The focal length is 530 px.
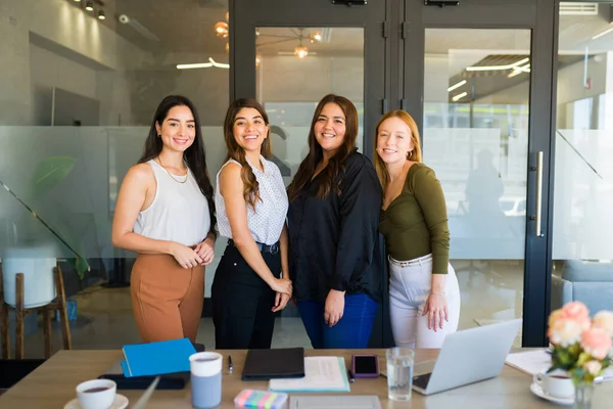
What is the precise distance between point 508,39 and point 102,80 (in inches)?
97.0

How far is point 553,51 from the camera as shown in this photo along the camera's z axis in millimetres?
3197

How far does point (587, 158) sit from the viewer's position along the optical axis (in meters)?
3.29

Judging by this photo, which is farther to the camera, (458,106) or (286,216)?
(458,106)

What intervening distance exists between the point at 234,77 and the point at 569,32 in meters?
2.04

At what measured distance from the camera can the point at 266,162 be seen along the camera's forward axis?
235 cm

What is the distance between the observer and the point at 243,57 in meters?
3.15

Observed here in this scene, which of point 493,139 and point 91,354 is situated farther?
point 493,139

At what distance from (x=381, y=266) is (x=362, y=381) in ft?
2.98

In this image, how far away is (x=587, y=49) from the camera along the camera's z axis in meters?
3.26

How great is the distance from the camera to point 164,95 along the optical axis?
3.24 m

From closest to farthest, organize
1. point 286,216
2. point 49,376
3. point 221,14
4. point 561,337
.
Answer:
point 561,337
point 49,376
point 286,216
point 221,14

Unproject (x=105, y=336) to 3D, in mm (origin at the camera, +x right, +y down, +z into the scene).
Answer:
(-1287, 848, 3428)

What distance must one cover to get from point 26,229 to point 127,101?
3.45 ft

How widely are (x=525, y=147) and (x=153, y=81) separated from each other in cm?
228

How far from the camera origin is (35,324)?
3451 mm

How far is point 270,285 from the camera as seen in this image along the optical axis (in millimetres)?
2221

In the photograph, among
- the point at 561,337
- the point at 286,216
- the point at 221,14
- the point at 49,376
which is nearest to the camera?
the point at 561,337

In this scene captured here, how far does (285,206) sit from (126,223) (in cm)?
66

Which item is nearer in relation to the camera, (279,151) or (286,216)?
(286,216)

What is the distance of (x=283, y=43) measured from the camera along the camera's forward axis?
3160 millimetres

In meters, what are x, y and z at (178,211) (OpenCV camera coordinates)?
(-0.52, 0.03, 2.17)

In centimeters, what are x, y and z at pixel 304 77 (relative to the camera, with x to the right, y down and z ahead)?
(-1, -76, 318)
